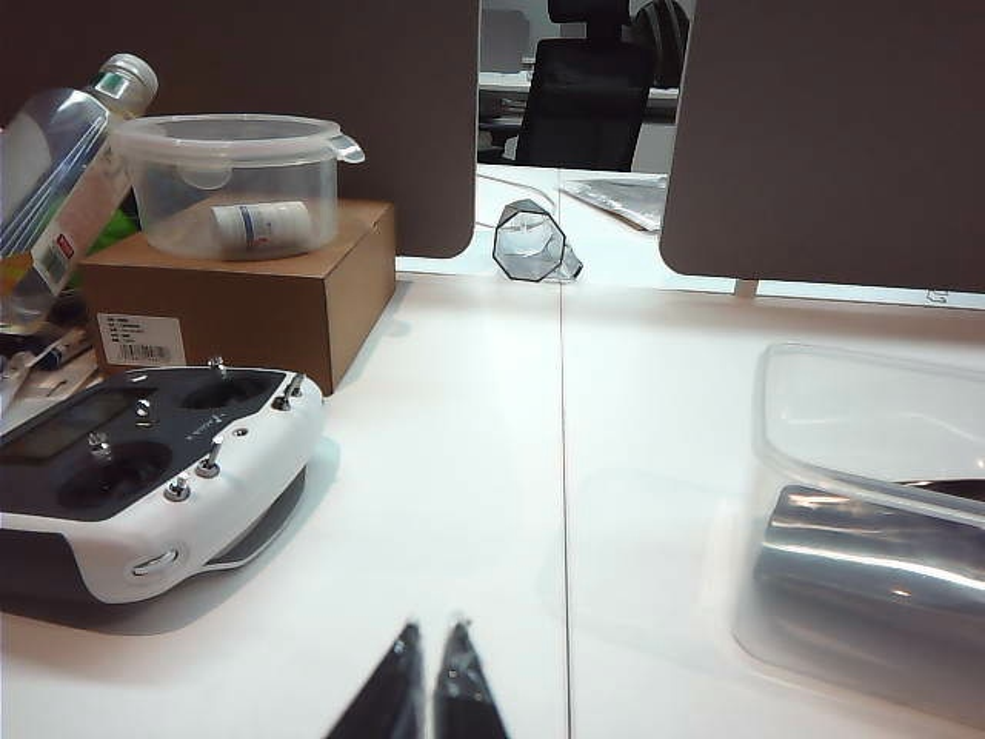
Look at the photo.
[request] Give the horizontal offset in the image from the fingertips to the white remote controller at [146, 485].
[reply] Left by 147 mm
[request] Relative to the hand, does the cardboard box at [248, 294] fall on the left or right?
[reply] Left
[request] How far does the TCP still need to travel forward to reach the level of the white remote controller at [146, 485]?
[reply] Approx. 175 mm
